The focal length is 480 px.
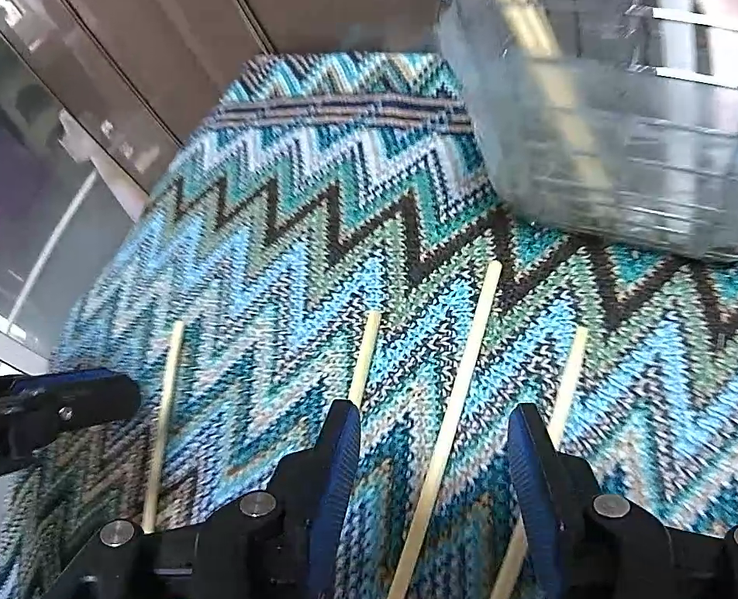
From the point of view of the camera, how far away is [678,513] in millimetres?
125

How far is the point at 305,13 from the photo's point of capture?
305 millimetres

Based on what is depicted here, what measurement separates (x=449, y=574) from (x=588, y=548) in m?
0.10

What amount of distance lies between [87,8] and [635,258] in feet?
1.82

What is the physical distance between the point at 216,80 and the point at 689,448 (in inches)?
18.88

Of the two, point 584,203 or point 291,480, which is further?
point 584,203

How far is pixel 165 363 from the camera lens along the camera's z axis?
0.797 feet

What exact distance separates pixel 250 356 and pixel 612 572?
18.9 centimetres

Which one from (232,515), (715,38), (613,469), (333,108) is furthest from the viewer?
(333,108)

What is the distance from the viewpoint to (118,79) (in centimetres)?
49.4

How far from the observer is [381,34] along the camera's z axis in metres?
0.30

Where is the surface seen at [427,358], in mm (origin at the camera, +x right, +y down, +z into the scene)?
(23, 24, 189)

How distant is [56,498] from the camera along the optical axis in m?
0.23

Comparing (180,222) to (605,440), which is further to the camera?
(180,222)

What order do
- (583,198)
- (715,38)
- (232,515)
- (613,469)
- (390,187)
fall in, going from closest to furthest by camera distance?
(232,515)
(715,38)
(613,469)
(583,198)
(390,187)

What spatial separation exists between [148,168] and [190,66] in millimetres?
356

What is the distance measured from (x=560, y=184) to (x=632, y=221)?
3.2 centimetres

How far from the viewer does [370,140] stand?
0.26 m

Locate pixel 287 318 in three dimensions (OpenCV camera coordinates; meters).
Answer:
(-0.039, 0.009, 0.224)

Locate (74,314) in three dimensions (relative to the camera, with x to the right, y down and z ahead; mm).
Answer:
(-216, 11, 300)

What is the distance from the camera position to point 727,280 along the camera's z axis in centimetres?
15.2

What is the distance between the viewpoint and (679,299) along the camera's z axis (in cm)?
15.8

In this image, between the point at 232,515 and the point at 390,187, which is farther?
the point at 390,187
